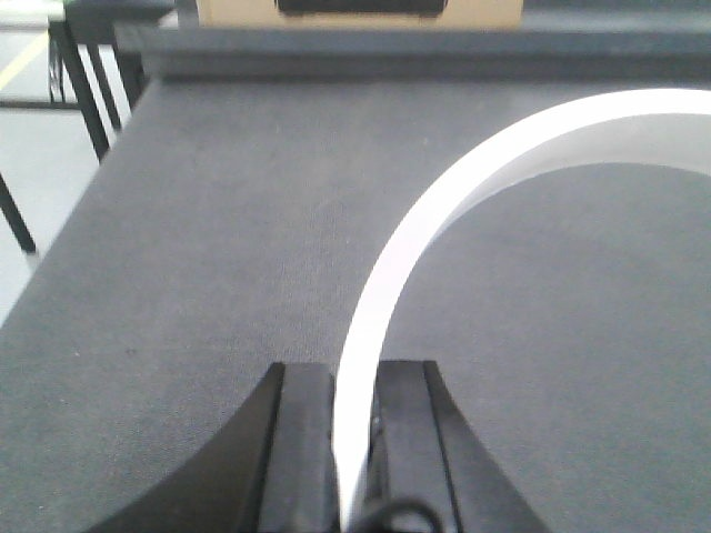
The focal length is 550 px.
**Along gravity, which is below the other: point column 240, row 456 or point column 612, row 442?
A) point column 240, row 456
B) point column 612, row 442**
B

